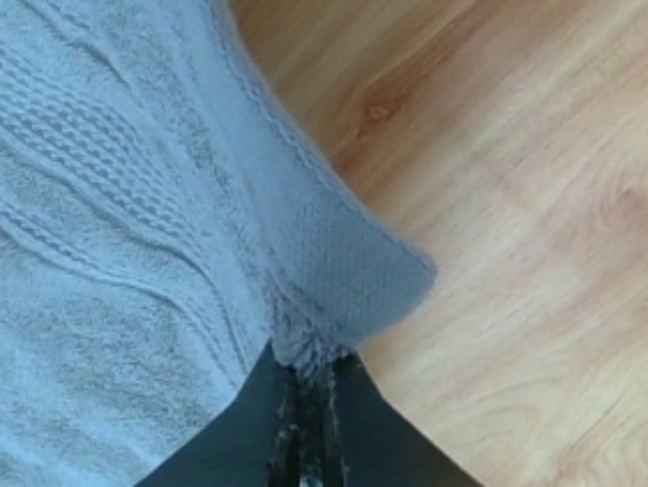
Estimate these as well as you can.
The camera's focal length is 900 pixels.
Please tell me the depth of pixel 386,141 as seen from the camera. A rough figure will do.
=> about 8 inches
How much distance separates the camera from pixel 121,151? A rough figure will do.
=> about 8 inches
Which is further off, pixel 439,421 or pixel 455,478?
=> pixel 439,421
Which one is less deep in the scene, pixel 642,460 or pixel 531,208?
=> pixel 531,208
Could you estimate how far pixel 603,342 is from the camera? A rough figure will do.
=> about 8 inches
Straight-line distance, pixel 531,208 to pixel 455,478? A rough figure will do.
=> about 5 inches
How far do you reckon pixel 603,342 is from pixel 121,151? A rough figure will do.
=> about 5 inches
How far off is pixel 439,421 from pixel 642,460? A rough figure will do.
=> about 2 inches
